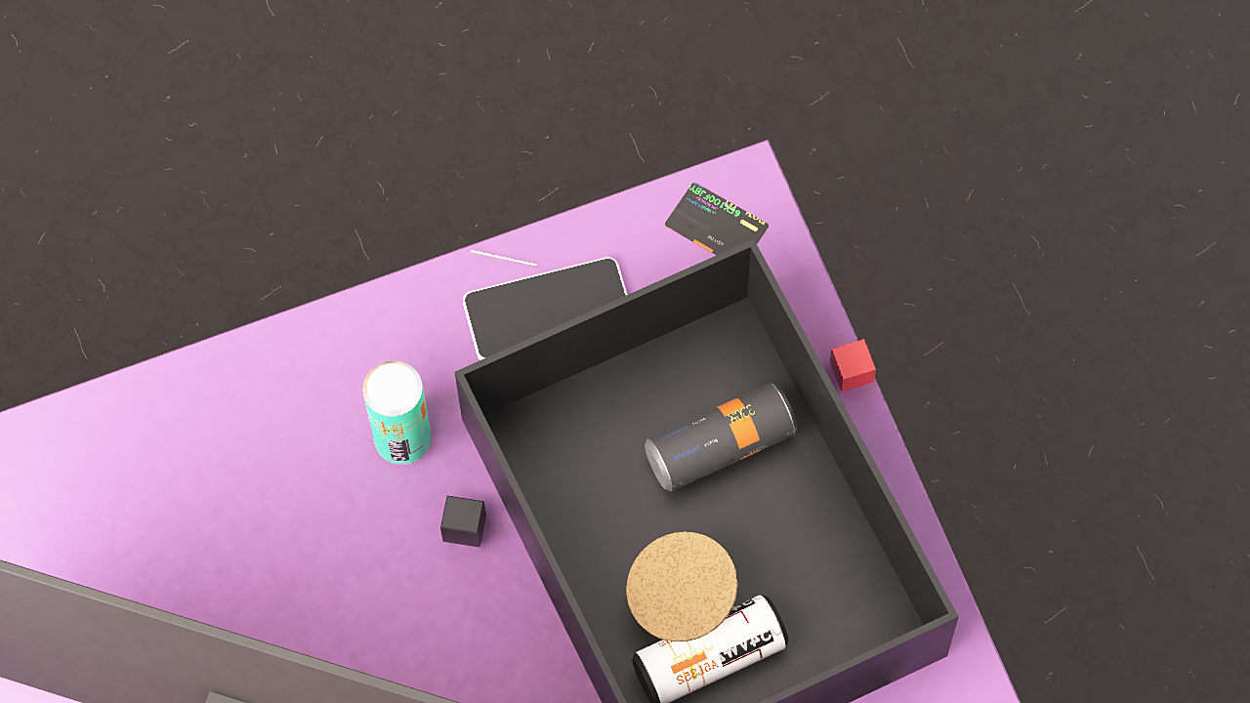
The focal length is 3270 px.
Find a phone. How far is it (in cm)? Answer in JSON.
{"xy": [539, 303], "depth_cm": 307.9}
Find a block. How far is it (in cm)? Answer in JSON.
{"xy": [463, 521], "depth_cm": 296.3}
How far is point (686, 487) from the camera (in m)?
3.014
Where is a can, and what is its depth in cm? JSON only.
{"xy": [711, 652], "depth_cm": 290.0}
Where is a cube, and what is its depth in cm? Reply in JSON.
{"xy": [853, 365], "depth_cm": 302.6}
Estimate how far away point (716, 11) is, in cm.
422.3
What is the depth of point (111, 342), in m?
4.057
